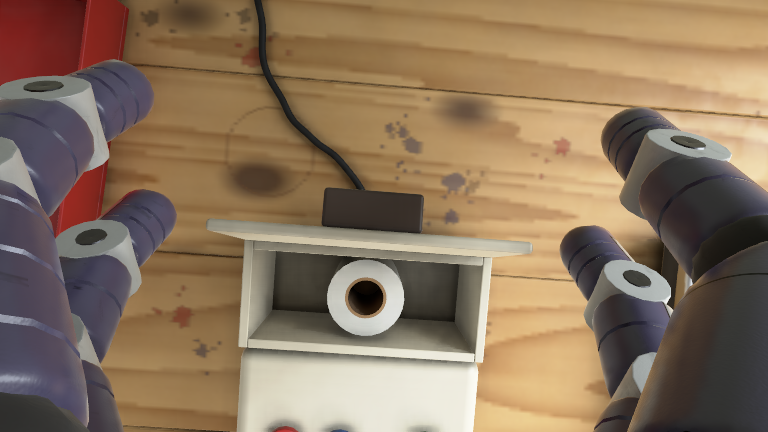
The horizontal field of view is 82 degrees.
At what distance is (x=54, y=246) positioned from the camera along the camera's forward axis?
0.313 feet

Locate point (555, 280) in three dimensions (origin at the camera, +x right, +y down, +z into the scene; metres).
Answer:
(0.156, 0.058, 0.403)

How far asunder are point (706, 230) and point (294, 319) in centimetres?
27.7

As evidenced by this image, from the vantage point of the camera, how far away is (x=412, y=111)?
0.391 m

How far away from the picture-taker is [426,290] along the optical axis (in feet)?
1.185

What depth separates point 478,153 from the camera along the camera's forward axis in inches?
15.52

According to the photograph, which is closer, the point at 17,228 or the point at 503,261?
the point at 17,228

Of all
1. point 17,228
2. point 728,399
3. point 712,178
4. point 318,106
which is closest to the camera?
point 728,399

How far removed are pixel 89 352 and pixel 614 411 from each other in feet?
0.525

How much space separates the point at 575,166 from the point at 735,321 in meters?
0.346

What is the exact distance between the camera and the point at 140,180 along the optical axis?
1.271 feet

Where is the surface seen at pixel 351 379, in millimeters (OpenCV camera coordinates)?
(-21, 107, 290)

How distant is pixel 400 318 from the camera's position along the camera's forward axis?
0.360 m

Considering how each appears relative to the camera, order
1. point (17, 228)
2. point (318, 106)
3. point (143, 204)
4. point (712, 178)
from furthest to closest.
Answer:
point (318, 106), point (143, 204), point (712, 178), point (17, 228)

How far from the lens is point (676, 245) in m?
0.126

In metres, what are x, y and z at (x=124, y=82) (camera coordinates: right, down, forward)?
(-0.098, -0.050, 0.167)

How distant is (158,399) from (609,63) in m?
0.501

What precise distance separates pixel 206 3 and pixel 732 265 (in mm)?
413

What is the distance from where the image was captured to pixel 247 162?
15.32 inches

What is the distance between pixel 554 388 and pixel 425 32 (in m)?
0.341

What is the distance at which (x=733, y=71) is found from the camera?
15.62 inches

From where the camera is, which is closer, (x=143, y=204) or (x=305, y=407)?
(x=143, y=204)
